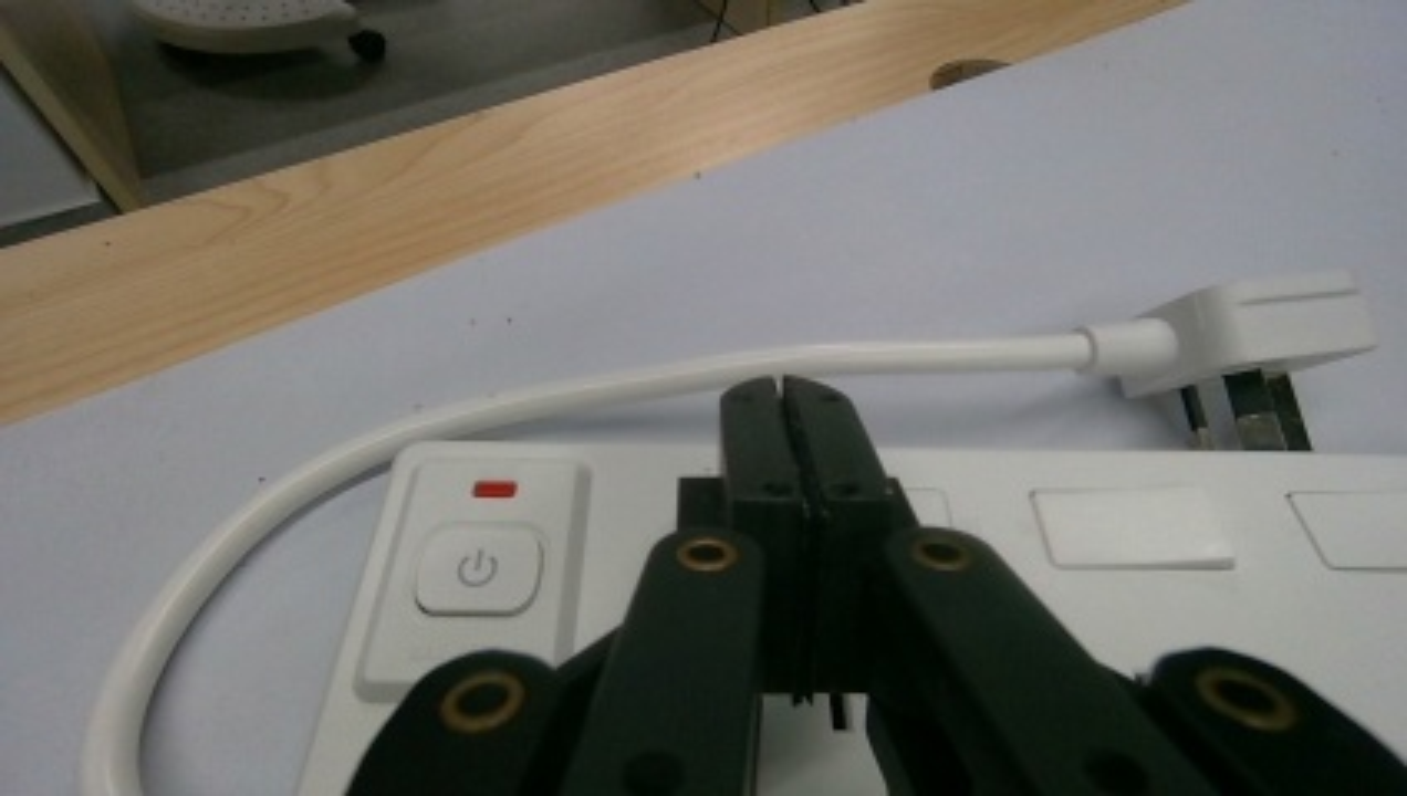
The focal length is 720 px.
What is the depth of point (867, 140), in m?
0.22
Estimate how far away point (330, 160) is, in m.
0.24
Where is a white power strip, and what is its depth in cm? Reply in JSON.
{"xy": [1186, 552], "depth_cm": 11.2}
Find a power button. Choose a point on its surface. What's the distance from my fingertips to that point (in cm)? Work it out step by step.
Where the fingertips would meet: at (769, 439), depth ≈ 11.2 cm
Power button: at (482, 558), depth ≈ 10.7 cm
Ahead = object depth − fingertip depth = 10.7 − 11.2 = -0.5 cm
Right of the fingertips ≈ -4.3 cm
Down from the fingertips ≈ 1.8 cm
Distance = √(ahead² + right² + down²) = √((-0.5)² + (-4.3)² + 1.8²) = 4.7 cm
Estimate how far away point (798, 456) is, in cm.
8.6
